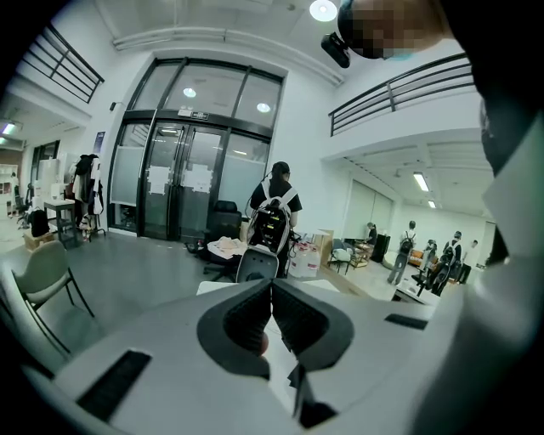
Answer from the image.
Prompt: Tell me the distance from the viewpoint to the surface at (253, 115). Spell it out.
Response: eight feet

Prompt: Give me the range from the camera to the surface at (352, 164). Spell it out.
Response: ten feet

Prompt: What's the distance to the surface at (213, 159) from the camera position? Spell it out.
Response: eight feet

Prompt: 9.7 feet: is the surface at (195, 262) farther than that from the camera?
Response: no

Prompt: Need to know the nearer one: the surface at (160, 148) or the surface at (351, 194).
Response: the surface at (160, 148)

Prompt: From the camera, how far is the surface at (308, 276)? Spell it out.
Response: seven feet

